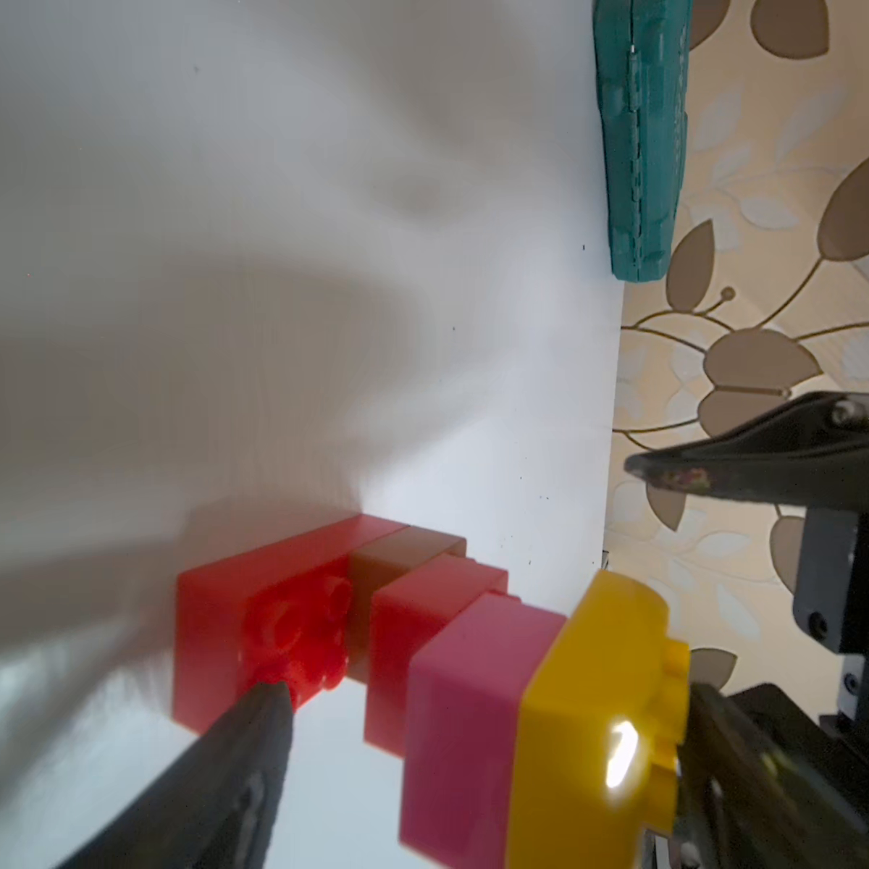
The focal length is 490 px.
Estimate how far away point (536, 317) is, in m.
0.301
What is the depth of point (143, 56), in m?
0.083
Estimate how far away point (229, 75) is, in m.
0.097
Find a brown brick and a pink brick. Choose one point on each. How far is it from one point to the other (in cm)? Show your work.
Brown brick: pixel (401, 550), depth ≈ 12.8 cm
Pink brick: pixel (473, 668), depth ≈ 8.2 cm
Offset across the image ≈ 2.2 cm
Depth offset = 12.8 − 8.2 = 4.6 cm
Straight-line distance = √(offset across the image² + depth offset²) = √(2.2² + 4.6²) = 5.1 cm
